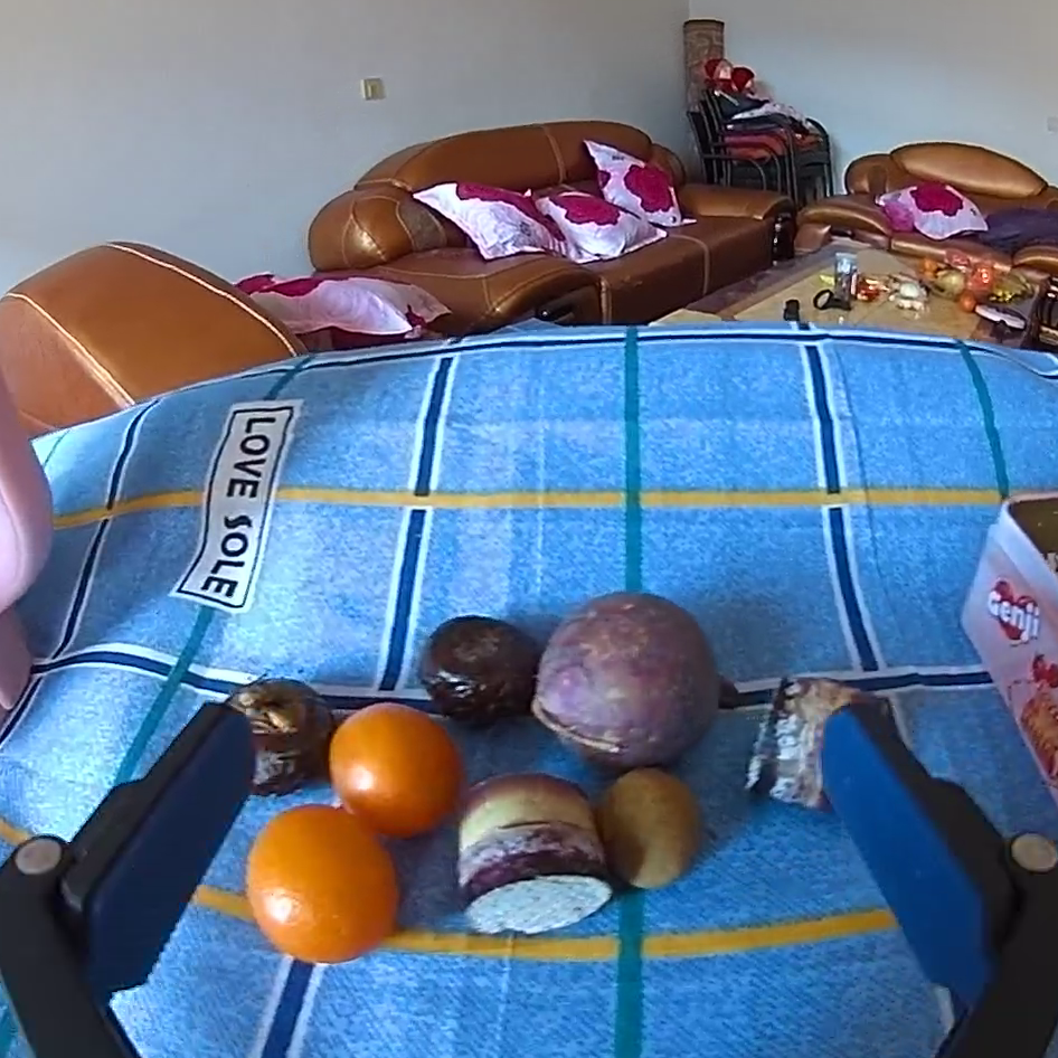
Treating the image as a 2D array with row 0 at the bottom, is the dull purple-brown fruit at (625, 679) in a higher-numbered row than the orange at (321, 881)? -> yes
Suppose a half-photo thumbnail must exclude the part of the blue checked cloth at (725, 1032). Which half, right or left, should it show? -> left
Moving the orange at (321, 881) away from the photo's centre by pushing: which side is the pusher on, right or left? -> right
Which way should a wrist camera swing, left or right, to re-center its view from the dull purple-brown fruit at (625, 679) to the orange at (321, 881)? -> left
